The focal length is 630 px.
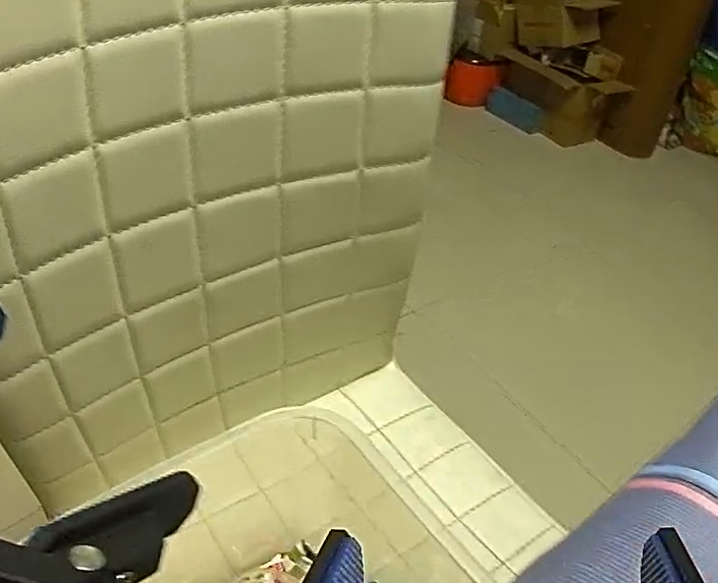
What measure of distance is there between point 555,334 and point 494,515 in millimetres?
924

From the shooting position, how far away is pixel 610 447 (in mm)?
1157

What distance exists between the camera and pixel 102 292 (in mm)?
406

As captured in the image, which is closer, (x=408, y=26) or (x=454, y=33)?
(x=408, y=26)

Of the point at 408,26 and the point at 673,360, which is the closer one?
the point at 408,26

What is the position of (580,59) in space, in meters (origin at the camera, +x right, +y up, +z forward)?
(0.725, 0.841, 2.011)

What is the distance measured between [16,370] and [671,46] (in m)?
2.144

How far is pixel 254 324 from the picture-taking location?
513 mm

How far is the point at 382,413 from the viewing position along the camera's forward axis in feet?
2.035

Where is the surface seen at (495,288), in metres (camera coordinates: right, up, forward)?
(0.328, 0.009, 1.497)

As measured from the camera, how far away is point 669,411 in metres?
1.234

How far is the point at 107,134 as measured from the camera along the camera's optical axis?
35.3 centimetres

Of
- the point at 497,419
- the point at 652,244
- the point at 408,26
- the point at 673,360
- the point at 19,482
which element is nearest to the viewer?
the point at 408,26

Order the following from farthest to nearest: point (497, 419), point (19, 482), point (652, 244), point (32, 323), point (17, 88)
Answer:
point (652, 244), point (497, 419), point (19, 482), point (32, 323), point (17, 88)

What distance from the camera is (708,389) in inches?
50.93

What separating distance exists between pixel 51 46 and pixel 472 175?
1.668 m

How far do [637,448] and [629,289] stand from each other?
0.527 metres

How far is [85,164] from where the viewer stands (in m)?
0.352

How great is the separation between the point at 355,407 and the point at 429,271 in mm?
933

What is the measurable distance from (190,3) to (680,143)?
8.040ft

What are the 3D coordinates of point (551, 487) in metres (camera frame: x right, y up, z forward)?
(0.352, -0.363, 1.084)

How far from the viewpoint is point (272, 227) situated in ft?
1.522

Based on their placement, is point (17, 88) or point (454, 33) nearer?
point (17, 88)
